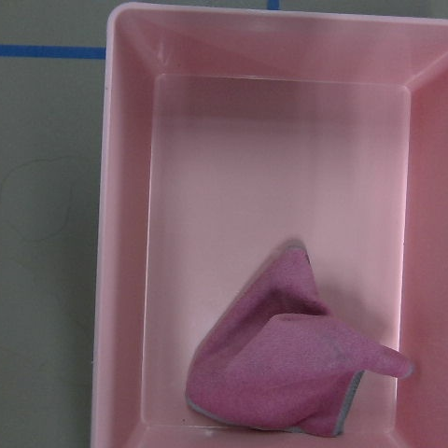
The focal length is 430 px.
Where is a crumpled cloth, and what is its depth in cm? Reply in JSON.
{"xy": [287, 374], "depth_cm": 32.2}
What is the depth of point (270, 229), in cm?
37.5
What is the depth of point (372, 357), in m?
0.318
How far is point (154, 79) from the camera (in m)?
0.369
